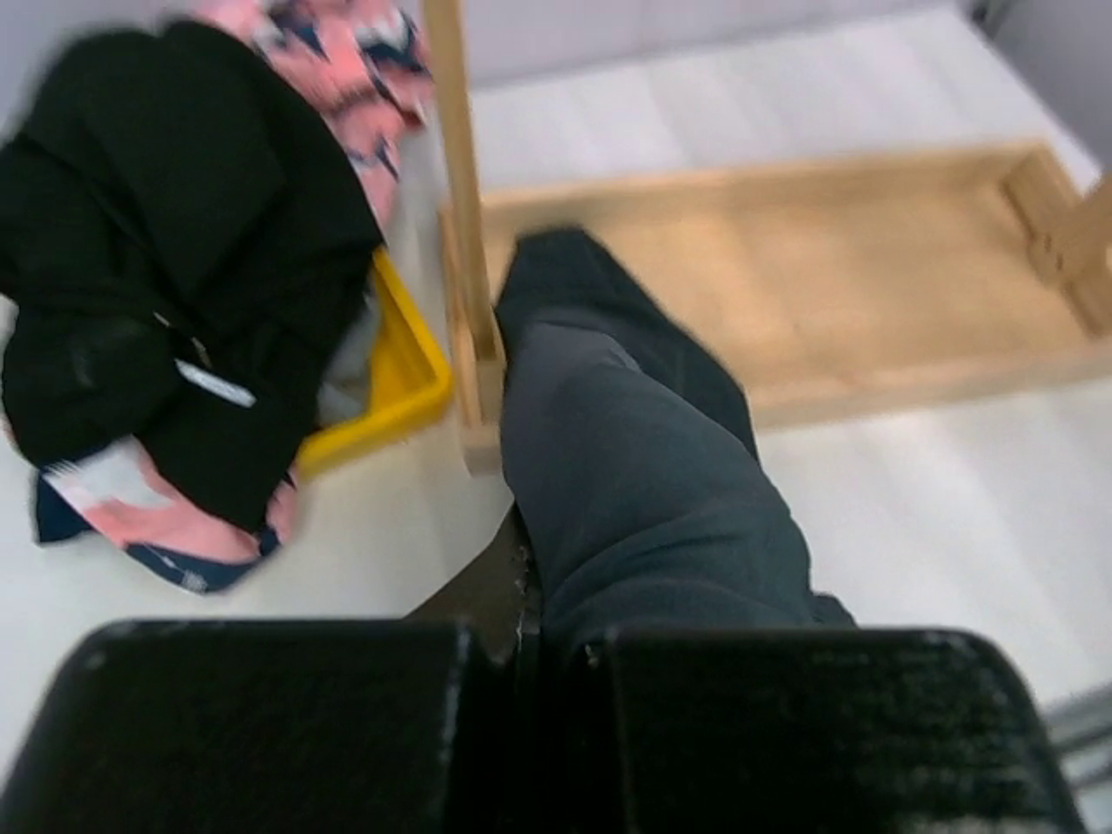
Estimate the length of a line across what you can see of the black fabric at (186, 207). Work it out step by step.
Actual span ≈ 27.1 cm
Endpoints: (114, 438), (239, 43)
Span in pixels = √((239 − 114)² + (438 − 43)²) = 414 px
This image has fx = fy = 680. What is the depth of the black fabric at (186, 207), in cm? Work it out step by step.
Distance = focal length × actual span ÷ span in pixels = 680 × 27.1 ÷ 414 = 44.5 cm
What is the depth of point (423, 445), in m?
0.529
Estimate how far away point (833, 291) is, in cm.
59.9
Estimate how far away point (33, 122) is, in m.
0.422
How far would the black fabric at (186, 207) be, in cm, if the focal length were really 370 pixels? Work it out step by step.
Distance = focal length × actual span ÷ span in pixels = 370 × 27.1 ÷ 414 = 24.2 cm
